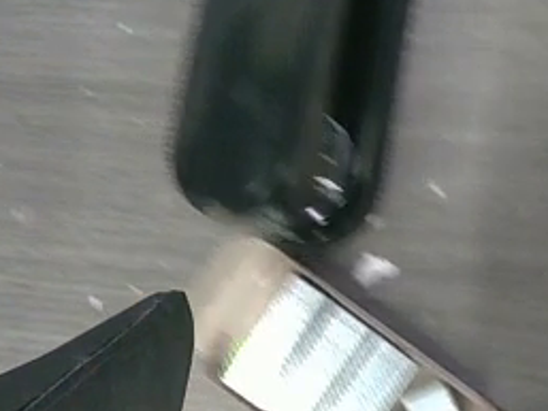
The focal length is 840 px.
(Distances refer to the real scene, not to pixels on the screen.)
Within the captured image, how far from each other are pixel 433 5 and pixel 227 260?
89mm

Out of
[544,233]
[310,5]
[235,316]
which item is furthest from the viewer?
[235,316]

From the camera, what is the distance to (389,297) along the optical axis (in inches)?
8.72

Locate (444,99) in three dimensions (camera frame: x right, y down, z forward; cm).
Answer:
(4.4, -2.8, 21.5)

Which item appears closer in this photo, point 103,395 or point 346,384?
point 103,395

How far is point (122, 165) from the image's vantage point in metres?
0.246

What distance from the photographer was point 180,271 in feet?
0.792

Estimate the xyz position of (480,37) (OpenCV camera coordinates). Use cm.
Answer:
(5.3, -4.3, 21.1)

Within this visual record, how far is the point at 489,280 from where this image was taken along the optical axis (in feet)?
0.696

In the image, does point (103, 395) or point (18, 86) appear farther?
point (18, 86)

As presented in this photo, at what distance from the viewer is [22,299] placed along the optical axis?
259 mm

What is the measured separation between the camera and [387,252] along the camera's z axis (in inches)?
8.71

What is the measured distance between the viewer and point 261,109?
167 mm

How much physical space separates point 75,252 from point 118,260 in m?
0.014

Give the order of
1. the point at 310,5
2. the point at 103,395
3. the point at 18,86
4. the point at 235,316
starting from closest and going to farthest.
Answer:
the point at 103,395
the point at 310,5
the point at 235,316
the point at 18,86

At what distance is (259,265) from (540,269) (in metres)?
0.076

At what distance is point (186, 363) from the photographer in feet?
0.516

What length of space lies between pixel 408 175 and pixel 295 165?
5.9 centimetres

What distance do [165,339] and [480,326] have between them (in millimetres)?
101

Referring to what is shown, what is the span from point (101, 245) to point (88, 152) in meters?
0.027

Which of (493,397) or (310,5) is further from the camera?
(493,397)

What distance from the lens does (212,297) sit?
0.238 meters

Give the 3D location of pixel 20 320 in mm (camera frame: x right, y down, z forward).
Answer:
(-73, 34, 259)
